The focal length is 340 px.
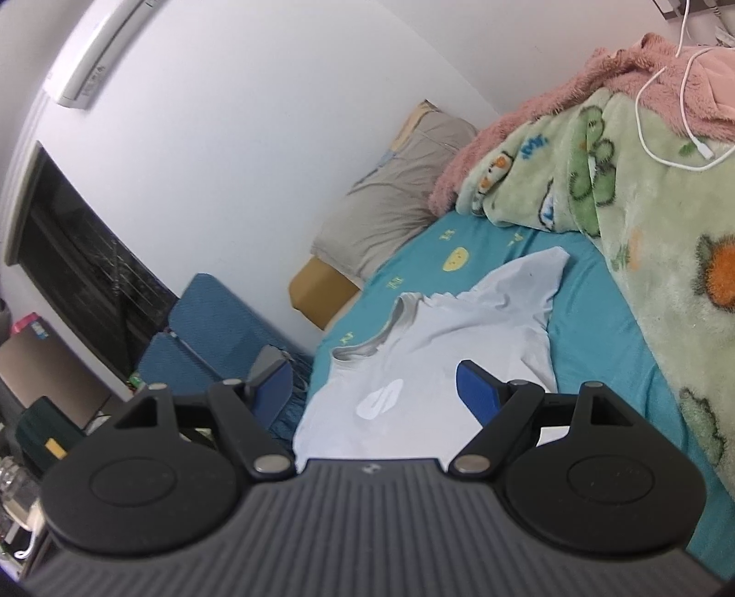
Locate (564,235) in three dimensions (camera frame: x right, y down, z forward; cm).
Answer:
(30.9, -7.9, 48.8)

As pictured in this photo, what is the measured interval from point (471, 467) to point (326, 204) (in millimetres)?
1303

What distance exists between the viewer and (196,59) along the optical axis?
1071mm

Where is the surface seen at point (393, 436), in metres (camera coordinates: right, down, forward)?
(0.030, 0.220, 0.462)

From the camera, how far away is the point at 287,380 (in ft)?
0.414

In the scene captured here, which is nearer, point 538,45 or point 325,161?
point 538,45

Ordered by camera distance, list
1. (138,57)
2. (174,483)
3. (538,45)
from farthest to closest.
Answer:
(138,57), (538,45), (174,483)

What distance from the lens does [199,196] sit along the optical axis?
1279 mm

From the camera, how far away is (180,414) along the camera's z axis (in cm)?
7.9

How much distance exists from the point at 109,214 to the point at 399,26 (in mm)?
1565

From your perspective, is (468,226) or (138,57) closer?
(468,226)

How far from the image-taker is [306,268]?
131.6 cm

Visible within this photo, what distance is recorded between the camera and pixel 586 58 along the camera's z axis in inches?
20.77

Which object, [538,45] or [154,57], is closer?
[538,45]

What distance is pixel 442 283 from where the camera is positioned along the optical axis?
0.723m

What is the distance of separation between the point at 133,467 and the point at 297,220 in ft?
4.362

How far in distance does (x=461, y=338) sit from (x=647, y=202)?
1.107 feet

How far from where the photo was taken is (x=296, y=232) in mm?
1333

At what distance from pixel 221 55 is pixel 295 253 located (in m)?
0.926

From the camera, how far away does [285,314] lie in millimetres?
1457

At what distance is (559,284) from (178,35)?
1.677 metres

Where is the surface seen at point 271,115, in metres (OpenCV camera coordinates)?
(-0.398, -0.659, 1.181)

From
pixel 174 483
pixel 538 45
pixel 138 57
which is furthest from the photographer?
pixel 138 57
